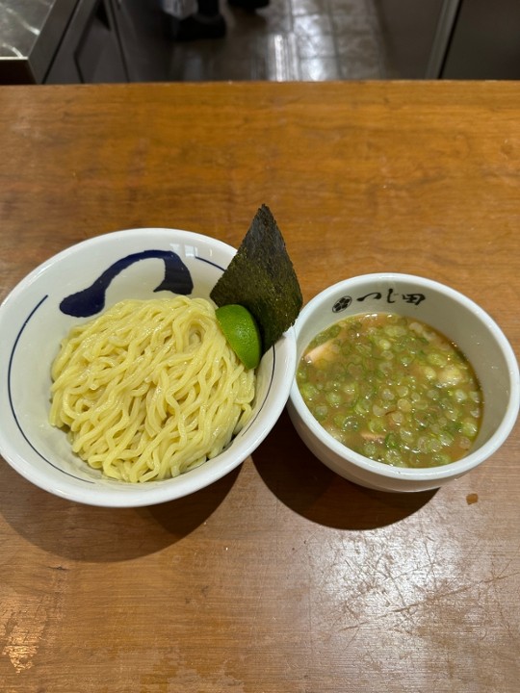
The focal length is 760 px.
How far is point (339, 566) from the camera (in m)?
0.50
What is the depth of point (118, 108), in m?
0.76
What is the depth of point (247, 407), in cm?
50.5
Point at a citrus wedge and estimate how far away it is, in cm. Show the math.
Location: (241, 333)
Opposite edges: (226, 305), (257, 365)
Apparent size = sqrt((257 - 226)^2 + (365 - 305)^2) = 68 px
Actual size ≈ 4.6 cm
Depth = focal length * actual size / apparent size = 760 * 4.6 / 68 = 51.4 cm
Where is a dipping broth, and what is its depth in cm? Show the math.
Location: (393, 390)
Opposite edges: (306, 349), (478, 430)
Apparent size = sqrt((478 - 306)^2 + (430 - 349)^2) = 190 px
Actual size ≈ 13.1 cm
Depth = focal length * actual size / apparent size = 760 * 13.1 / 190 = 52.4 cm
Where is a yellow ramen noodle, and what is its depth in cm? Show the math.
Location: (150, 389)
Opposite edges: (52, 408), (252, 372)
Apparent size = sqrt((252 - 52)^2 + (408 - 372)^2) = 203 px
Actual size ≈ 13.8 cm
Depth = focal length * actual size / apparent size = 760 * 13.8 / 203 = 51.7 cm
